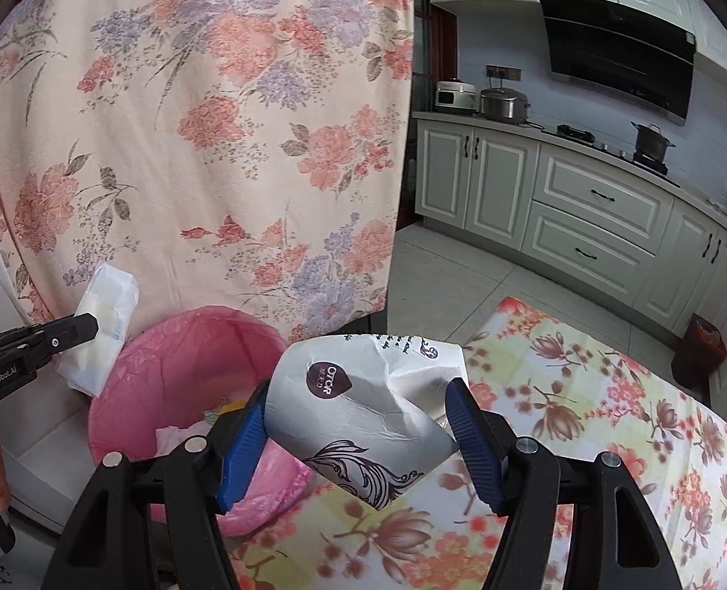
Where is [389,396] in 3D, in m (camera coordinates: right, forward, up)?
(0.008, 0.092, -0.032)

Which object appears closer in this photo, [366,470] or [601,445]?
[366,470]

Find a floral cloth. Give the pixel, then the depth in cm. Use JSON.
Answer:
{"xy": [584, 453], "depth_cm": 23.2}

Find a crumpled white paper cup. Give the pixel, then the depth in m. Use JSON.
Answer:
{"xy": [360, 393], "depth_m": 0.093}

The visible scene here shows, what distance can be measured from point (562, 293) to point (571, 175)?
64.4 cm

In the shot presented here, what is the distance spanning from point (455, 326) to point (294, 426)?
127.1cm

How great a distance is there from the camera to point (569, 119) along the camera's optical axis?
1.361 m

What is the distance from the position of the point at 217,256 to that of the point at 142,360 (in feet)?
0.596

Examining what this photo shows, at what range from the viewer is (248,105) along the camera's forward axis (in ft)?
1.067

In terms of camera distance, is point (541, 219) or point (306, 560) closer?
point (306, 560)

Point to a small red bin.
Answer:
[703,348]

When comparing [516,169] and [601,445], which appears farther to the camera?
[516,169]

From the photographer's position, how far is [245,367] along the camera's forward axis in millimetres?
373

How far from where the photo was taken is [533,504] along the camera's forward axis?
0.047 m

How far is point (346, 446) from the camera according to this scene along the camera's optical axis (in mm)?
86

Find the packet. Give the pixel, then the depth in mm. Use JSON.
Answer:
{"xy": [104, 311], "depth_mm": 161}

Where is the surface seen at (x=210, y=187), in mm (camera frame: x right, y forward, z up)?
(-200, 350, 143)

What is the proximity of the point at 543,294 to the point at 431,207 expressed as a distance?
0.899 metres

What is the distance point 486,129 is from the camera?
1378 millimetres

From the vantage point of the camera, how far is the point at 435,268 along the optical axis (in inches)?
64.95

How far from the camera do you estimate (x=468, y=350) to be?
1.197ft
